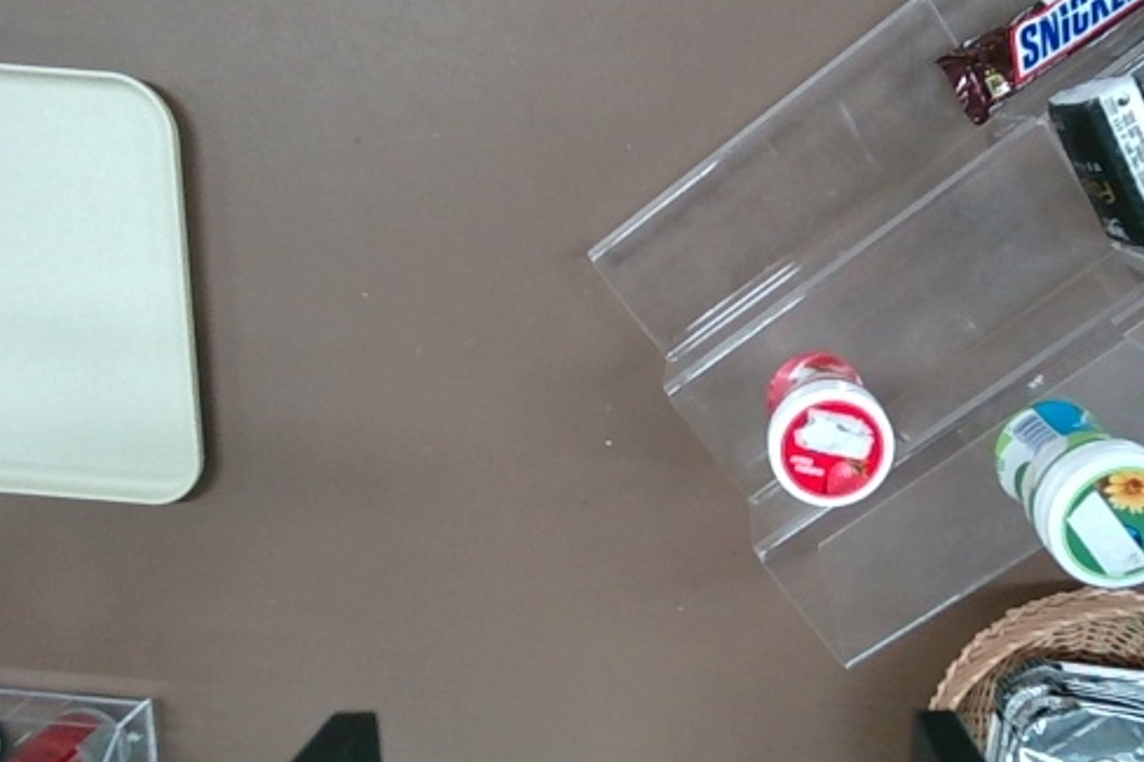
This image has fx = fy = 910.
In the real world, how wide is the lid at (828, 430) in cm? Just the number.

5.5

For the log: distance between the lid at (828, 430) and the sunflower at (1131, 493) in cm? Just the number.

12.2

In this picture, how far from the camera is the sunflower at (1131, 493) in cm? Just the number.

33.3

